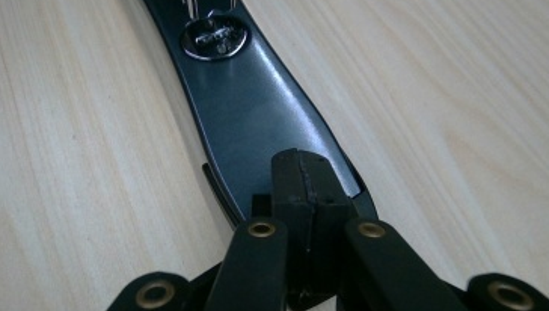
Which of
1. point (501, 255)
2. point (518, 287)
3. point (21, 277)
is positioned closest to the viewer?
point (518, 287)

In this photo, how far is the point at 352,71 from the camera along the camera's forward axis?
156 mm

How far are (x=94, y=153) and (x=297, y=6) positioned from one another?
0.390 feet

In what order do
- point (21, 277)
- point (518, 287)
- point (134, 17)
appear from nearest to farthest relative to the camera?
point (518, 287), point (21, 277), point (134, 17)

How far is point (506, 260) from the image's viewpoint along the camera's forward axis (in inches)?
5.12

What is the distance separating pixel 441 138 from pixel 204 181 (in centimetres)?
10.6

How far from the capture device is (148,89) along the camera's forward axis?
14.1cm

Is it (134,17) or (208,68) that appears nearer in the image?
(208,68)

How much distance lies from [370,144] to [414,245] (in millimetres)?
44

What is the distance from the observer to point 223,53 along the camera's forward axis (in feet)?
0.450

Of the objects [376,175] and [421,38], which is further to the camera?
[421,38]

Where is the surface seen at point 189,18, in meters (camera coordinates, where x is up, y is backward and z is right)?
(0.058, -0.140, -0.037)

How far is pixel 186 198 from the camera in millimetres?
125

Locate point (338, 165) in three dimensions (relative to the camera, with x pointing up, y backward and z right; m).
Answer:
(-0.003, -0.105, 0.020)

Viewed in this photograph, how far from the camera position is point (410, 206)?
5.28 inches

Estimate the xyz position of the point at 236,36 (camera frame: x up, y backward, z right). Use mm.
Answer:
(50, -140, -16)

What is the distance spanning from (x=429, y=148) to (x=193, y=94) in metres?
0.103

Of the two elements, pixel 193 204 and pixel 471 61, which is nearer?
pixel 193 204

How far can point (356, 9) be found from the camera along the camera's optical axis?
0.171 meters

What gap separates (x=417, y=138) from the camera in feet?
0.481

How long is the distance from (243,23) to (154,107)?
53mm

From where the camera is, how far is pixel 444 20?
0.575 feet
